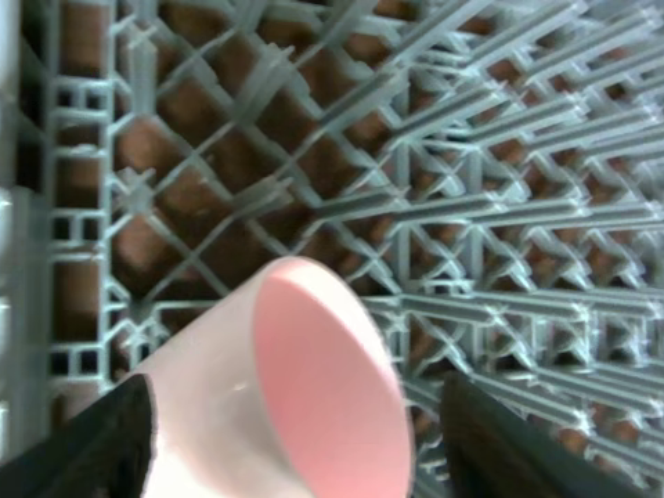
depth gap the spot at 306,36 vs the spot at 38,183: 6.5 cm.
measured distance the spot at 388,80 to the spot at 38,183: 20.3 cm.
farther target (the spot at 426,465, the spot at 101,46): The spot at 426,465.
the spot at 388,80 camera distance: 27.6 cm.
